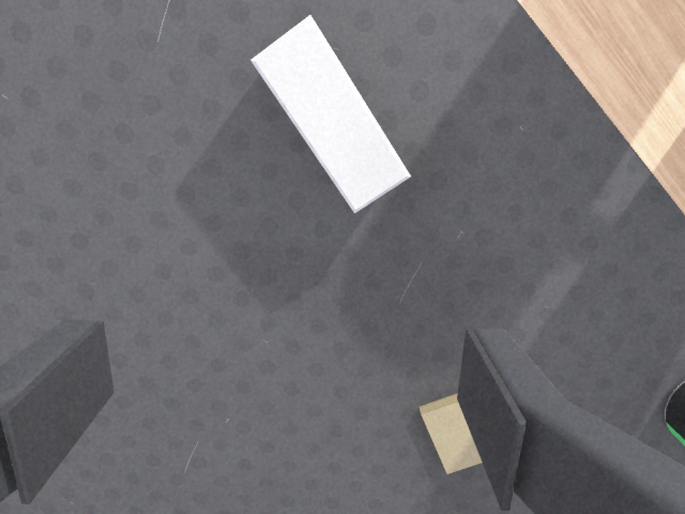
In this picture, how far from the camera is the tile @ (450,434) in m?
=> 0.279 metres
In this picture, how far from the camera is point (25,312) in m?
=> 0.259 metres
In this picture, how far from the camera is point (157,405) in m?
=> 0.279 metres
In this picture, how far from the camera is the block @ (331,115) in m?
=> 0.189 metres
